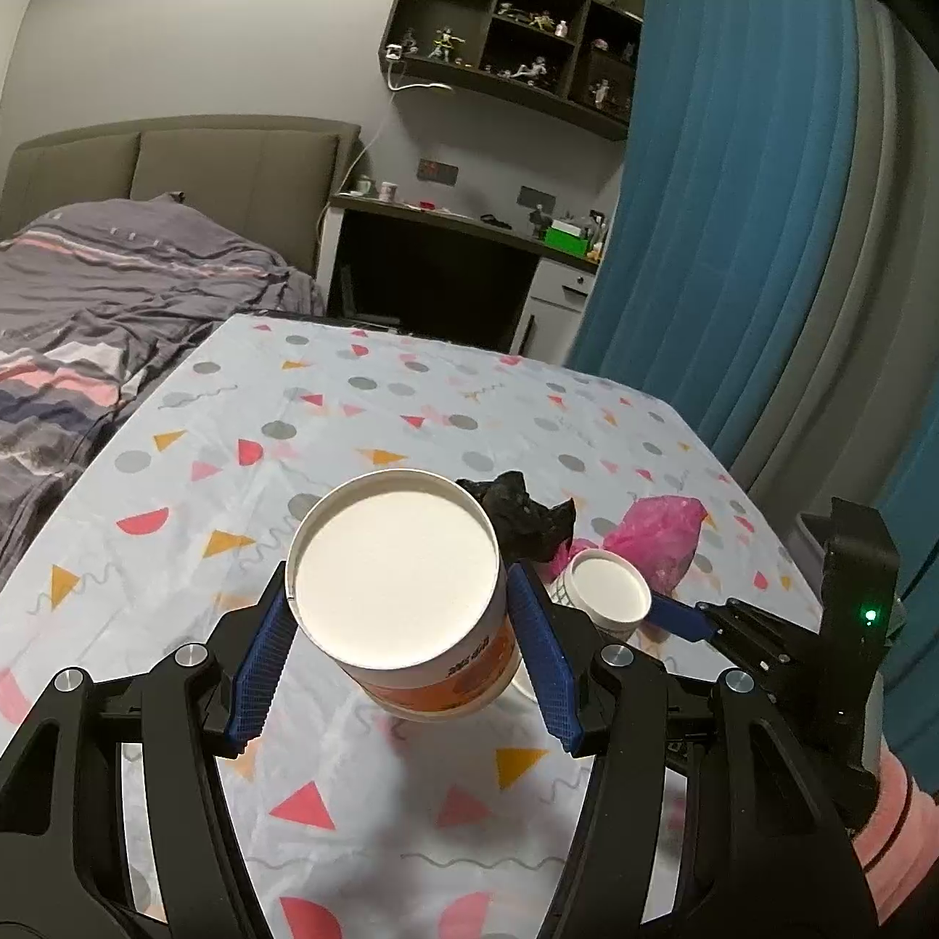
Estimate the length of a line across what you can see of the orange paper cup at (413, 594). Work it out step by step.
Actual size ≈ 5.0 cm
Edges: (292, 614), (506, 579)
Size in the image = √((506 − 292)² + (614 − 579)²) = 217 px
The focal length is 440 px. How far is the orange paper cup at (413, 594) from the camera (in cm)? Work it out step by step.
Distance from the camera = focal length × actual size / size in the image = 440 × 5.0 / 217 = 10.1 cm
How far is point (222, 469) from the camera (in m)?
0.331
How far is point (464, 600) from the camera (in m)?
0.093
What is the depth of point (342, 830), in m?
0.147
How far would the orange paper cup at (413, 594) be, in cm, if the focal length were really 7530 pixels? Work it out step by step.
Distance from the camera = focal length × actual size / size in the image = 7530 × 5.0 / 217 = 173.5 cm
